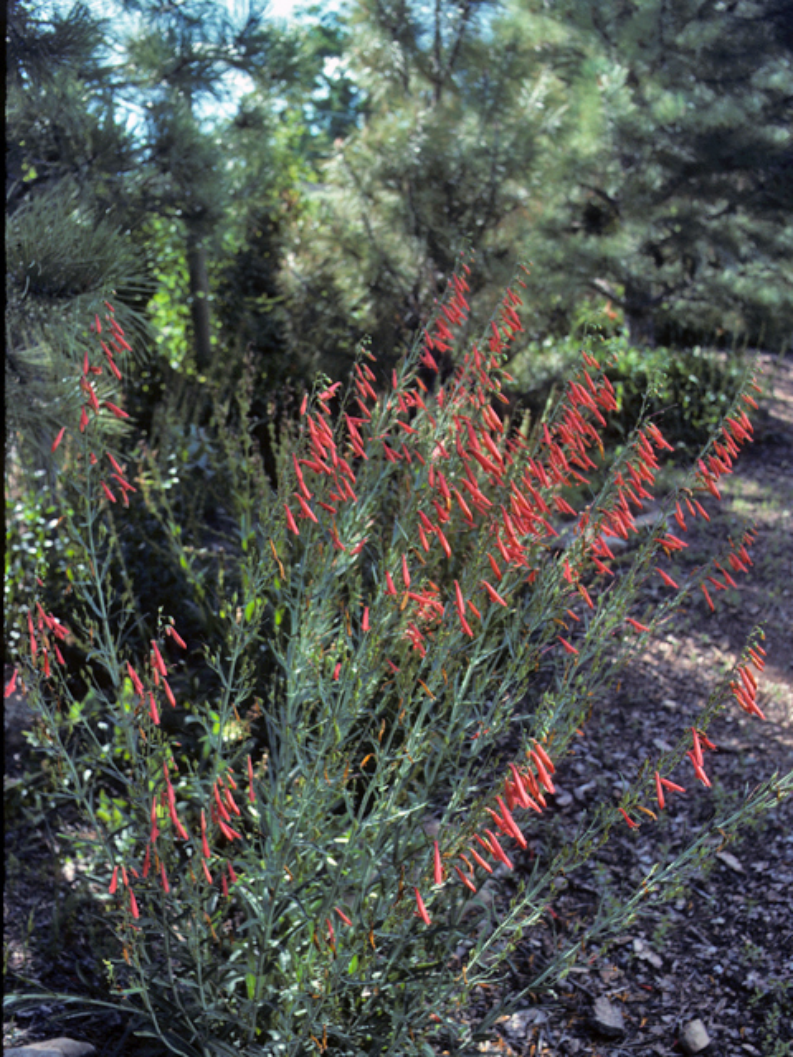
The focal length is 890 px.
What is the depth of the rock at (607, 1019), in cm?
209.8
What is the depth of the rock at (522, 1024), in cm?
210.5
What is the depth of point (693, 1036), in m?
2.02
